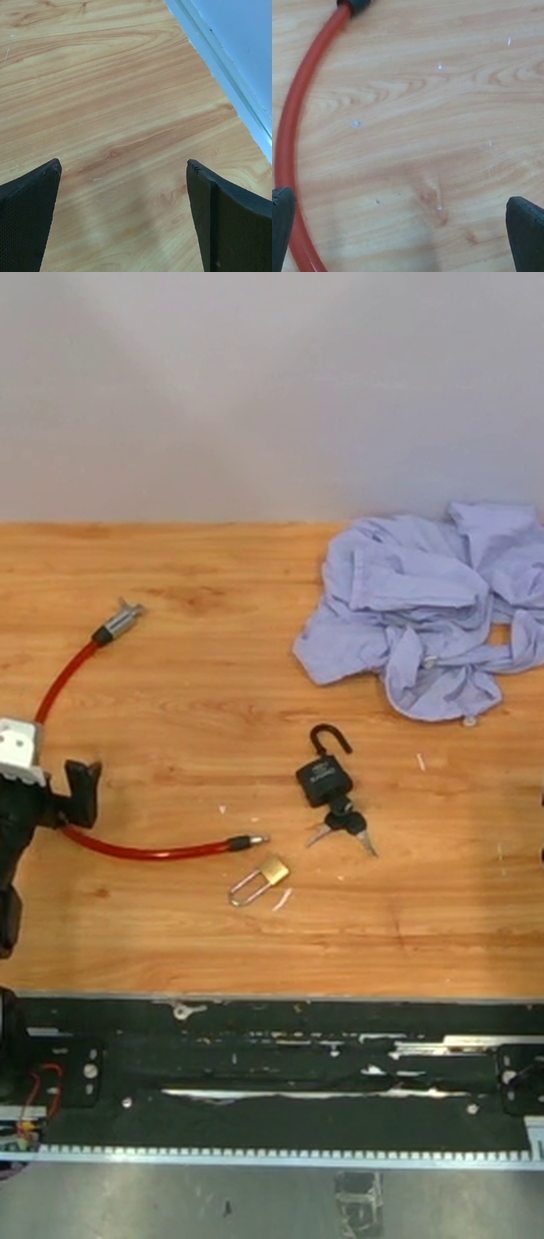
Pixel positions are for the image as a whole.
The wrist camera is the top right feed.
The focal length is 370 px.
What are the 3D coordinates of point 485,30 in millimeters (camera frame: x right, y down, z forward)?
(65, -89, 317)

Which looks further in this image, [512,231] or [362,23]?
[362,23]

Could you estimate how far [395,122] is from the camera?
262 mm

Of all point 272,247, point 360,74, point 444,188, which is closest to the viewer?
point 272,247

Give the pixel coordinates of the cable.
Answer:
[290,142]

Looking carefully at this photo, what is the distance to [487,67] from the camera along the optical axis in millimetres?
292

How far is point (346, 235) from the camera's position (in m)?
0.21

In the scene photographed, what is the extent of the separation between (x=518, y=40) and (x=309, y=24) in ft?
0.58

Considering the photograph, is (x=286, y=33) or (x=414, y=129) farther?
(x=286, y=33)

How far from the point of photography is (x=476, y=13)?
0.33 metres

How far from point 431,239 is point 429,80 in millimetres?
125

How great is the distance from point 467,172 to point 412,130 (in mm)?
49

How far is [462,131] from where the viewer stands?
0.26 meters

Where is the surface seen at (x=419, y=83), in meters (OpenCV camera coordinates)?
(0.008, -0.040, 0.283)

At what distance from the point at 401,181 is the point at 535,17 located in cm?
19.8

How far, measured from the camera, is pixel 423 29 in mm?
318

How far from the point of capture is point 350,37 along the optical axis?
313mm

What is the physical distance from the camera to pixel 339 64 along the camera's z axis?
0.965 ft
